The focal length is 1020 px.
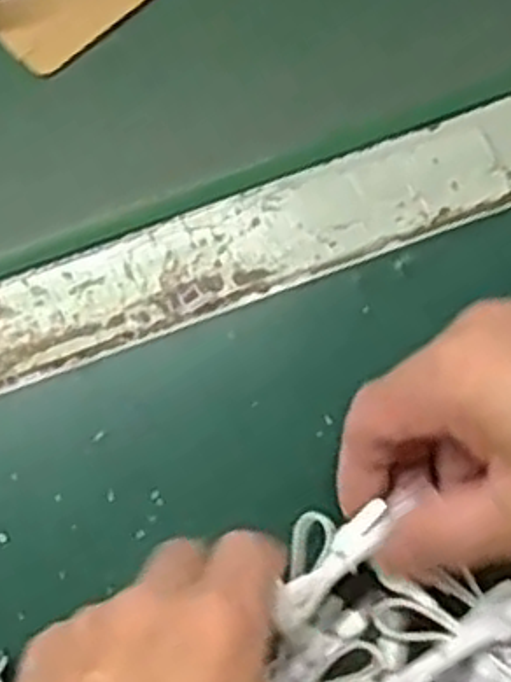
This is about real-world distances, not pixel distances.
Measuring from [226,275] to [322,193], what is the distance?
5.1 centimetres

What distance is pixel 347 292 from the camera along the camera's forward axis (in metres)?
0.395

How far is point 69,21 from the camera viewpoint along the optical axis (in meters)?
0.419

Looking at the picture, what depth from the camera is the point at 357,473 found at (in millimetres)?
340

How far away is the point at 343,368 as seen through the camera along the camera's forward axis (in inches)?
15.04

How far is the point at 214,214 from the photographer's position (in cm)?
40.1

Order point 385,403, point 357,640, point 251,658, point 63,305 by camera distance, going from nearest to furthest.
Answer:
1. point 251,658
2. point 385,403
3. point 357,640
4. point 63,305

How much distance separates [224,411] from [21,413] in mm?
74

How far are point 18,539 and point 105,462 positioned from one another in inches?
1.61

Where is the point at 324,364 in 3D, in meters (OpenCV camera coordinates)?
(0.024, 0.008, 0.382)

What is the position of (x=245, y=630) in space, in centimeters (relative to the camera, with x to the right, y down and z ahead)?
(-0.3, 7.8, 28.3)

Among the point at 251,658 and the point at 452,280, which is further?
the point at 452,280

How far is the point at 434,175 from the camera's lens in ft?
1.353

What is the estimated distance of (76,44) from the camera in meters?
0.418

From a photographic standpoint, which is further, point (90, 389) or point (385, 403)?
point (90, 389)

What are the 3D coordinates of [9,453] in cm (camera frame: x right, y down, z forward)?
(-8.9, 4.1, 36.5)

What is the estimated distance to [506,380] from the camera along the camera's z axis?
0.953 ft

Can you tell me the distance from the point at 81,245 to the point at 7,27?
102 mm

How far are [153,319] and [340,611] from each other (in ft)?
0.406

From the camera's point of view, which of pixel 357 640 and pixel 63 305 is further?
pixel 63 305

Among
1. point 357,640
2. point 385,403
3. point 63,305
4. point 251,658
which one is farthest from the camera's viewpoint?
point 63,305

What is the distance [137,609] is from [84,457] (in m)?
0.091

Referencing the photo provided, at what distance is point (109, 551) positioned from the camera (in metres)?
0.360
